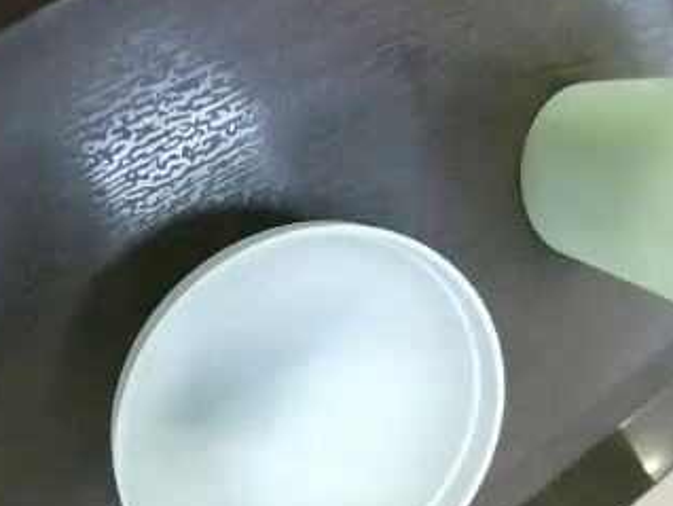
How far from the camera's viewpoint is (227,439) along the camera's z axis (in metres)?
0.23

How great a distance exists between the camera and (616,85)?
0.808 feet

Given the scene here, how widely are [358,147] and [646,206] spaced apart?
0.09 m

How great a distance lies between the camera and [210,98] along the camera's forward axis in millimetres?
227

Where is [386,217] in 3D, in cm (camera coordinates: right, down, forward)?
(1.7, -1.2, 25.7)

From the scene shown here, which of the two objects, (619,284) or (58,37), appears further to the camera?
(619,284)

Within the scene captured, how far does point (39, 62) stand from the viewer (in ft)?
0.67

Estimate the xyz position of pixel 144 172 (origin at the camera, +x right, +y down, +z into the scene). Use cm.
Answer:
(-5.6, -2.5, 22.3)

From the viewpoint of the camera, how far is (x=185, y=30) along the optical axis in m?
0.22

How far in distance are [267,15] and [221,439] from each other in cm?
13.2

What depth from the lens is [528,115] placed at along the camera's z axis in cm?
27.3

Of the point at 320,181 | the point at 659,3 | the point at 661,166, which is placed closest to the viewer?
the point at 661,166

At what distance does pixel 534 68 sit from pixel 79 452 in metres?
0.21

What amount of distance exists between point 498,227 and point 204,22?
12.6 centimetres

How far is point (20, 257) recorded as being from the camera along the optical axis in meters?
0.21

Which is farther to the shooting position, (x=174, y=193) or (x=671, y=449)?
(x=671, y=449)

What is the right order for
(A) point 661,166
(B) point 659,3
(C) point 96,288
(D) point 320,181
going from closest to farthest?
1. (A) point 661,166
2. (C) point 96,288
3. (D) point 320,181
4. (B) point 659,3

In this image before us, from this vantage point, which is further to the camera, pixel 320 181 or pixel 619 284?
pixel 619 284

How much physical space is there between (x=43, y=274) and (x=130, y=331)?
32mm

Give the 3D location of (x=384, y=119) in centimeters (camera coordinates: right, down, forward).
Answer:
(1.6, -4.4, 25.0)

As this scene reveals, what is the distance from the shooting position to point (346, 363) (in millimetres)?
236

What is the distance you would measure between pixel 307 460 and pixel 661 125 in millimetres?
147

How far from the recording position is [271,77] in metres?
0.23
